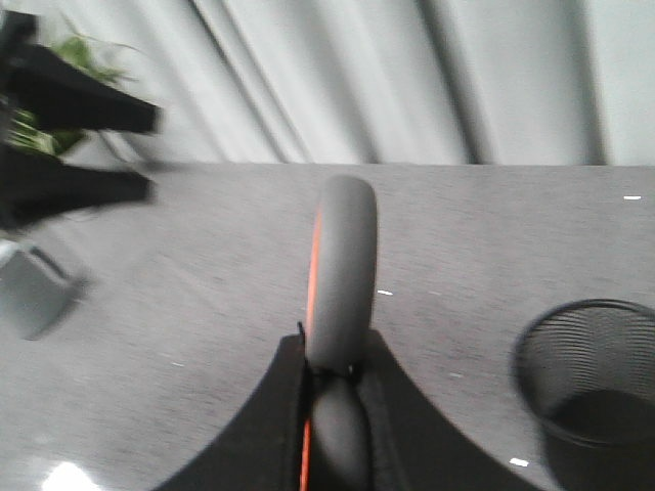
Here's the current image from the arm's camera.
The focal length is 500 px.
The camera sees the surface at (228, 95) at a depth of 78.7 cm.
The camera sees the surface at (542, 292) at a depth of 42.8 cm.
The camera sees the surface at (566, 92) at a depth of 49.1 cm.
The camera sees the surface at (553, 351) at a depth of 30.8 cm.
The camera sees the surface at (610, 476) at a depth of 26.7 cm.
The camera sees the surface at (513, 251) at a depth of 47.6 cm.
